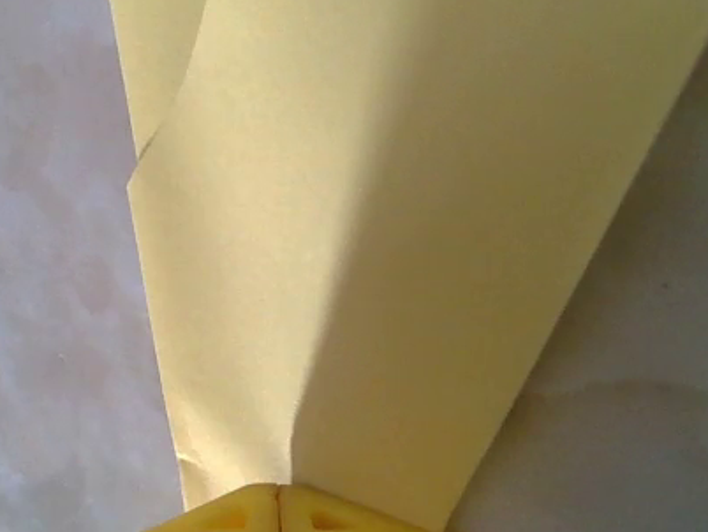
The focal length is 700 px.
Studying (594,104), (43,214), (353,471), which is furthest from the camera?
(43,214)

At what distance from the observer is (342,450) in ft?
0.271

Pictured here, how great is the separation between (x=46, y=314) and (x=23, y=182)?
0.079 ft

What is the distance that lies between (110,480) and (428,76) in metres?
0.097

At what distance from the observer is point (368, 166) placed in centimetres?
6.8

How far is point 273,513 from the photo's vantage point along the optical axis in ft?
0.264

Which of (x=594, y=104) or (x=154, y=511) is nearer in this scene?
(x=594, y=104)

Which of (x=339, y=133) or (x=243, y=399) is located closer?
(x=339, y=133)

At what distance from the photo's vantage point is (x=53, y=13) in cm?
9.0

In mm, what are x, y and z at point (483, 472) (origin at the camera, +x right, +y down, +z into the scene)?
(13, 21, 73)

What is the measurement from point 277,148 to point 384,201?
0.014 meters

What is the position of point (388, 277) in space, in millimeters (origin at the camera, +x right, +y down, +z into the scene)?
(3, 1, 71)

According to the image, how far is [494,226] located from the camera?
63mm

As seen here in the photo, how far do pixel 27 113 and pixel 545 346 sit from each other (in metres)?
0.082

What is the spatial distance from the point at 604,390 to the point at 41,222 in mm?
88

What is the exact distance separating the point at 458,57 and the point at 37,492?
0.437 feet

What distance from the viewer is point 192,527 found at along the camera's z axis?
2.99 inches

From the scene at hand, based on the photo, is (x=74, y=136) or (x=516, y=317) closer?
(x=516, y=317)

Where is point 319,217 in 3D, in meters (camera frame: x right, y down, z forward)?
(-0.004, -0.005, 0.074)

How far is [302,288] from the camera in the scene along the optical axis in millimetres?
78

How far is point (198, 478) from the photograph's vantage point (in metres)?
0.103

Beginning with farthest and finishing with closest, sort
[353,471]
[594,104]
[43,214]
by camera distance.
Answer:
[43,214] > [353,471] > [594,104]

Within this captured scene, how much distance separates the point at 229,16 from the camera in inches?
2.85
